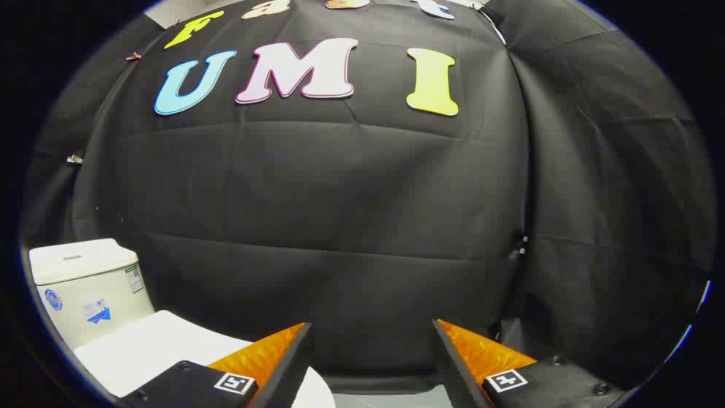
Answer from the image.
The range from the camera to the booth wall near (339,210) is 0.627 metres.
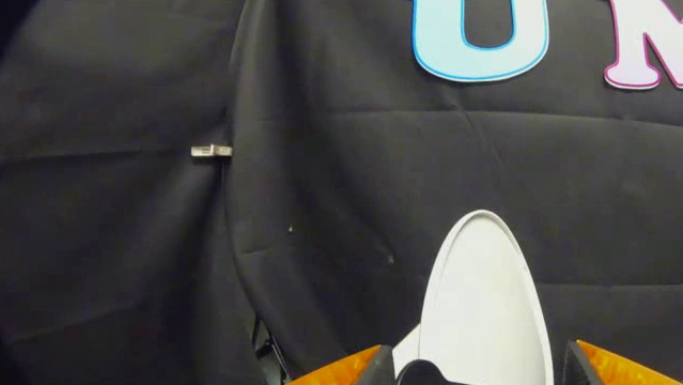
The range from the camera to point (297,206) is 0.923 metres.
